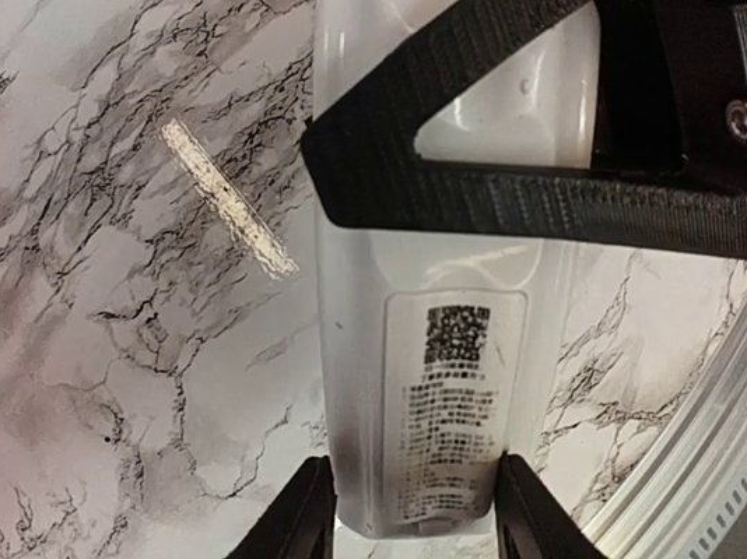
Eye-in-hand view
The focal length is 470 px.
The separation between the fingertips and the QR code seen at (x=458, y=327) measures 41 millimeters.
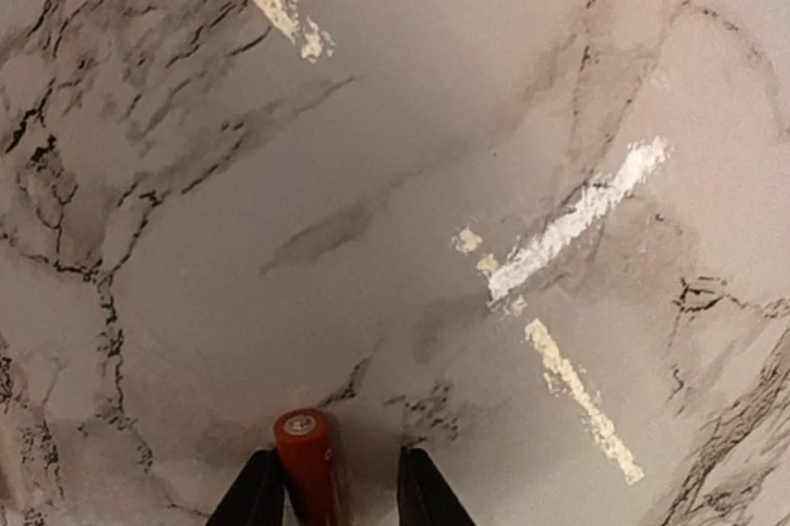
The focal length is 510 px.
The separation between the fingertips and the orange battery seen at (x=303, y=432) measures 14 millimeters.
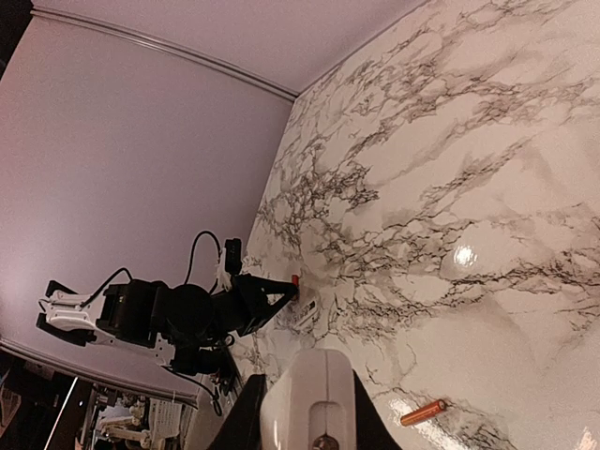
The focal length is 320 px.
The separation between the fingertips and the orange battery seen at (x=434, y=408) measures 174 millimeters.
